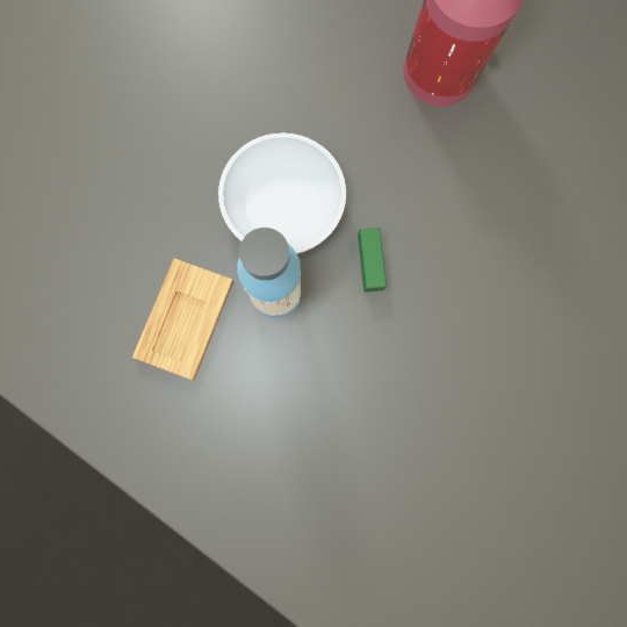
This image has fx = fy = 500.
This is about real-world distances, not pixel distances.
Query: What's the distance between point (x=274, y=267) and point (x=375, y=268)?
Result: roughly 14.2 cm
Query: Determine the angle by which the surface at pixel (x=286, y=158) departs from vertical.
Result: roughly 50°
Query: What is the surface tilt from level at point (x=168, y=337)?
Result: roughly 0°
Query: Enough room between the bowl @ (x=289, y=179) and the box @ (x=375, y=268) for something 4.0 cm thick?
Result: no
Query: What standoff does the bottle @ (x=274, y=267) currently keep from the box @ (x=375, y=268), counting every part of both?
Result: roughly 5.4 cm
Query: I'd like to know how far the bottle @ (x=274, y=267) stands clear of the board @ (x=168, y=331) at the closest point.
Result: roughly 1.7 cm
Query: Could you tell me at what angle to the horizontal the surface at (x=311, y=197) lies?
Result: roughly 0°
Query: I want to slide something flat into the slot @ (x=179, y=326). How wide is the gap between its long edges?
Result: roughly 2.7 cm
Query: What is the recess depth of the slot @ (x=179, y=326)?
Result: roughly 0.4 cm
